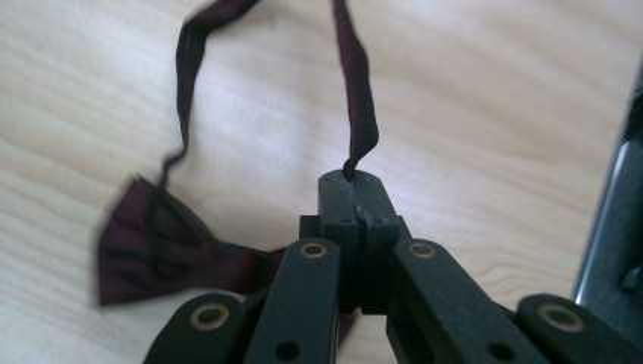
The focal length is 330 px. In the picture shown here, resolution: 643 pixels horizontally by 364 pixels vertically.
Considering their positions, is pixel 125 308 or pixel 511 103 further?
pixel 511 103

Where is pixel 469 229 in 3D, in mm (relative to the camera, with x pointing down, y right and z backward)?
(25, 79, -174)

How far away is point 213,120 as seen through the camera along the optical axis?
0.16m

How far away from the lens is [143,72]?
6.30 inches

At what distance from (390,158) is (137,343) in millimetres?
149

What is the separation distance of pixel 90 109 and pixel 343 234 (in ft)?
0.47

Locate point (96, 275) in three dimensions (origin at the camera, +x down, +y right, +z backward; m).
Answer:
(0.042, -0.101, -0.148)

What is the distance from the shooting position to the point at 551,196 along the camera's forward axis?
0.18 metres

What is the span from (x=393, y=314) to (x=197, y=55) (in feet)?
0.49

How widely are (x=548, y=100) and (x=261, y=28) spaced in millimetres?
166

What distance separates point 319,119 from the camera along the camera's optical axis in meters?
0.17

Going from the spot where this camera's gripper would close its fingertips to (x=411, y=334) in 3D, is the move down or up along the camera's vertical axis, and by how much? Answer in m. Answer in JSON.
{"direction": "down", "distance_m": 0.024}

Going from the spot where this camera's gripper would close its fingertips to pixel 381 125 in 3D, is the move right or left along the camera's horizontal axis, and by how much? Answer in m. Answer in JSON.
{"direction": "right", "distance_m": 0.023}

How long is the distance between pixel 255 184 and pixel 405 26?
11.9 cm

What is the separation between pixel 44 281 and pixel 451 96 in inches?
8.57

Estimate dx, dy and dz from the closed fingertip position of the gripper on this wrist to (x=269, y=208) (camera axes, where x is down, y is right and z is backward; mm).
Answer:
(4, -34, -49)

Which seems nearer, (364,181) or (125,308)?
(364,181)

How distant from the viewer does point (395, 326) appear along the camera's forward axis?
77 mm

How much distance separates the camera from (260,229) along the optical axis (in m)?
0.16

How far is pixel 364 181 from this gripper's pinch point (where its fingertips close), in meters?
0.01

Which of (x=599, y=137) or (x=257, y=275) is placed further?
(x=599, y=137)

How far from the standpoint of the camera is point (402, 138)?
0.17m

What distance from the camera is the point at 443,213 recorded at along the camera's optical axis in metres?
0.17

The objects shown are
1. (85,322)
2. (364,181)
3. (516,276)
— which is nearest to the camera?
(364,181)

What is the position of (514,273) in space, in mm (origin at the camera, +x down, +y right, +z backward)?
(49, 105, -176)

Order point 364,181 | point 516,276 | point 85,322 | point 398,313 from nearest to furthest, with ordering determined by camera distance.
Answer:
point 398,313, point 364,181, point 85,322, point 516,276

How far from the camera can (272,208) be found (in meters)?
0.16
